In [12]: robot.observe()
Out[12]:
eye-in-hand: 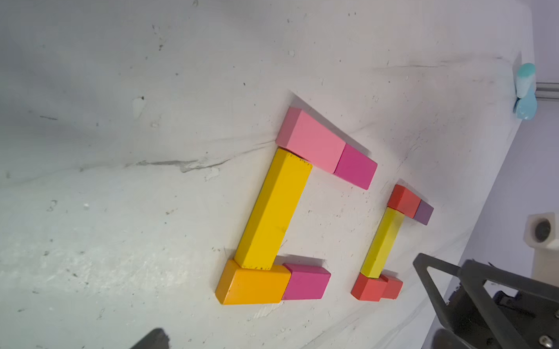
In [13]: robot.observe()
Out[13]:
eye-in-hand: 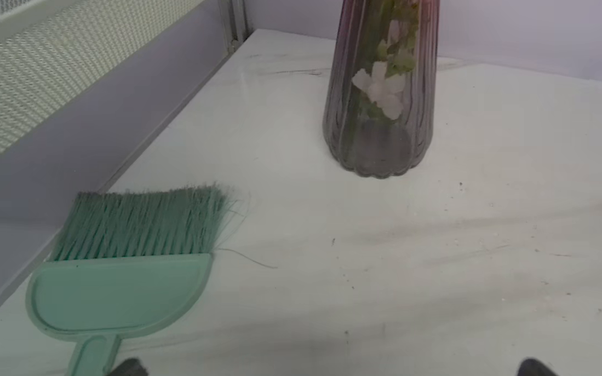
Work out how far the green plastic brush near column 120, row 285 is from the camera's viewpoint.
It's about 27.2 centimeters away.
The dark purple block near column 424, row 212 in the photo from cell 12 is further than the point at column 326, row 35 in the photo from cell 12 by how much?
About 16.7 centimeters.
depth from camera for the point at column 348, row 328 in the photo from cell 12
35.8 centimeters.
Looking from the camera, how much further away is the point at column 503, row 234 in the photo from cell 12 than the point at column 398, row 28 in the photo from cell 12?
That's about 35.5 centimeters.
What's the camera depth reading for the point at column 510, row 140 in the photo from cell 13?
I'd say 35.7 centimeters.
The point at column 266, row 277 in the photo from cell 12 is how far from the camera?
Its depth is about 21.6 centimeters.
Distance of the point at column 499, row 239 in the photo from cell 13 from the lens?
Approximately 28.1 centimeters.
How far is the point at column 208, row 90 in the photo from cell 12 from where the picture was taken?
Roughly 17.0 centimeters from the viewpoint.
